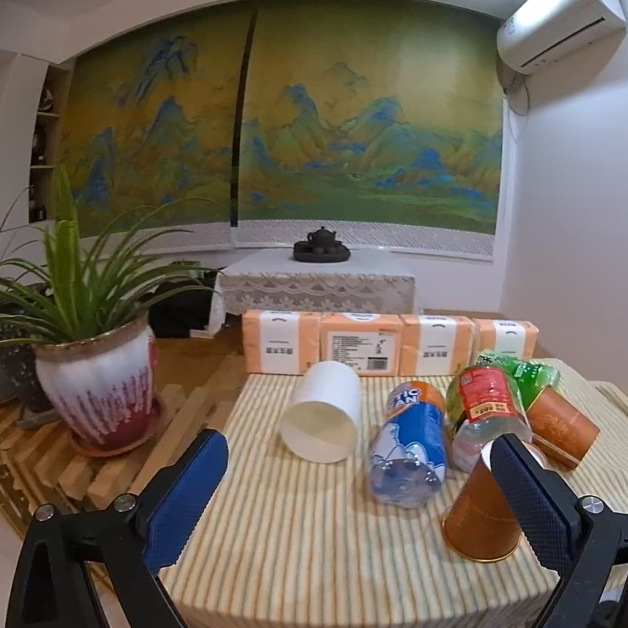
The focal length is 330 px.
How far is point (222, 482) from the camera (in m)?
0.274
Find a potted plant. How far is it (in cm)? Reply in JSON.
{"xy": [93, 283], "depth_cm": 27.8}
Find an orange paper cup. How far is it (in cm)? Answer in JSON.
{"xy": [565, 434], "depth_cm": 29.3}
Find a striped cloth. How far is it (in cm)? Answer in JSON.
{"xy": [291, 560], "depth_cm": 20.7}
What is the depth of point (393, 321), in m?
0.469
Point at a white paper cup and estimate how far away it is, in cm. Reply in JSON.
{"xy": [320, 424], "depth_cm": 30.2}
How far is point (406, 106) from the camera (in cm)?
148.9
